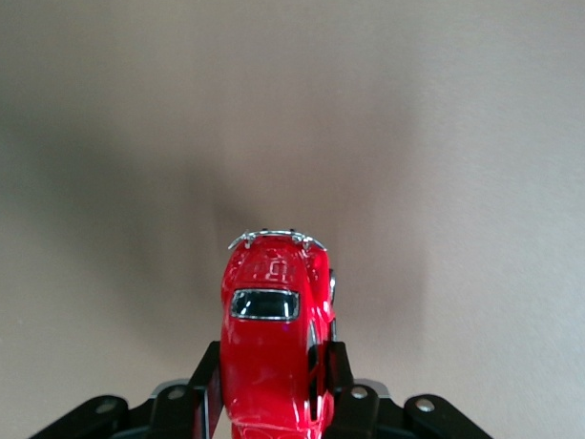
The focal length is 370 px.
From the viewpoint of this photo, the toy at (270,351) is 13.2 cm away.
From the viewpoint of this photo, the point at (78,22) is 16.7 cm away.
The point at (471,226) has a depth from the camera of 15.4 cm.
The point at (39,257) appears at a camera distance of 20.3 cm.
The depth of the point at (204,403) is 12.3 cm.
